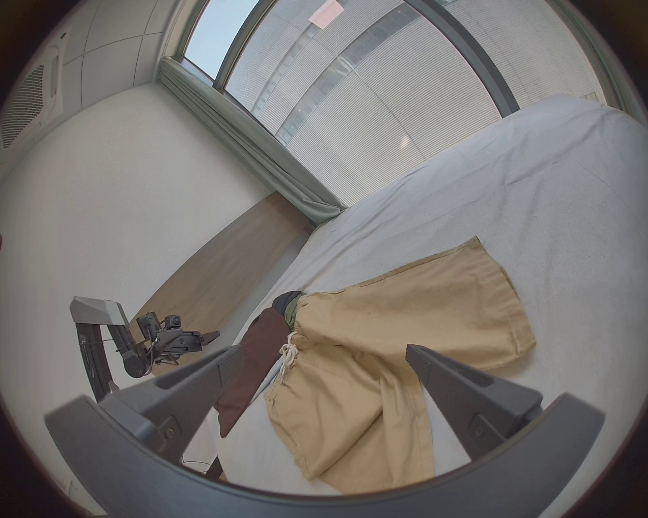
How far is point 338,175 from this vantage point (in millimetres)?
1222

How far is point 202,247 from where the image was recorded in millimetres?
919

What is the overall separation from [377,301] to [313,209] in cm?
109.3

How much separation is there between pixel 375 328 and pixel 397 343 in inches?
2.73

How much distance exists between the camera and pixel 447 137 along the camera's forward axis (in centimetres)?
75.4

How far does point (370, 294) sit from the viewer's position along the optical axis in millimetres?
356

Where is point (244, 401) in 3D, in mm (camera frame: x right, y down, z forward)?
(-213, 380, 368)

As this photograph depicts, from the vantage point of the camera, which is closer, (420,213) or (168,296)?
(420,213)

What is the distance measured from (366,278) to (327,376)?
0.260 m

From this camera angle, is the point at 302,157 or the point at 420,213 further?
the point at 302,157

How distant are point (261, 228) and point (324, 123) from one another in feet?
2.811

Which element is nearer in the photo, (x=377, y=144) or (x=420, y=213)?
(x=420, y=213)

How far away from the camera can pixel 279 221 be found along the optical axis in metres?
1.316

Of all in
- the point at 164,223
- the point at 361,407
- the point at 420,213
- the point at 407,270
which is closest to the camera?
the point at 361,407

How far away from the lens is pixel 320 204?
1.280m

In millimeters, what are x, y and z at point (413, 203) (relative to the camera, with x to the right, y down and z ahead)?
(318, -200, 561)

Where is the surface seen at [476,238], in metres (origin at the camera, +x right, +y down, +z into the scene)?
(0.275, -0.038, 0.251)

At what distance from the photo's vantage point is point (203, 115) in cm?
101.8

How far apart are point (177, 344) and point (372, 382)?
38.9 cm

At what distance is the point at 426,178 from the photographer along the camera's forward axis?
63.3cm

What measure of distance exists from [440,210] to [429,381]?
1.576 ft

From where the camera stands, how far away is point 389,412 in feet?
0.520

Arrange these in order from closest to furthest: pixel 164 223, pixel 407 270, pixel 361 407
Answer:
1. pixel 361 407
2. pixel 407 270
3. pixel 164 223
